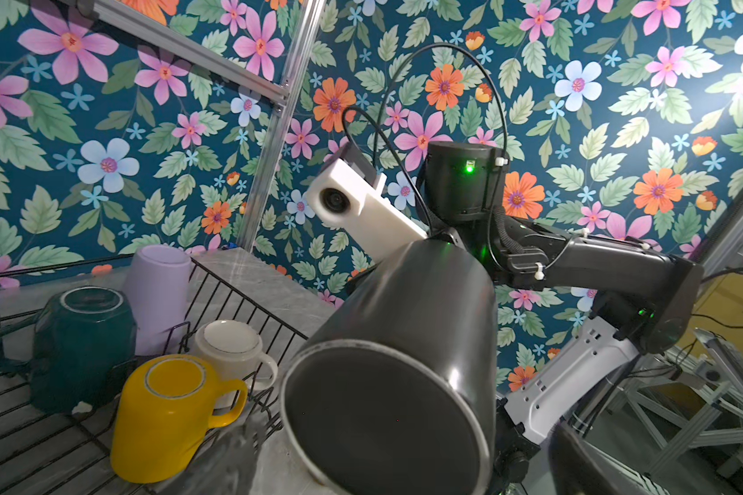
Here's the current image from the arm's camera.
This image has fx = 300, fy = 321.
| the white mug located at column 226, row 343 separation from fingertips | 377 millimeters |
| fingertips to the dark green mug located at column 77, row 367 | 398 millimeters |
| end effector lateral offset to the yellow mug located at column 175, row 388 | left 223 millimeters |
| the lilac tumbler located at column 157, row 278 along-axis offset from the fingertips | 287 millimeters |
| the lilac tumbler located at column 157, row 278 left or right of hand | left |
| gripper approach distance the yellow mug located at column 175, row 388 | 158 millimeters |
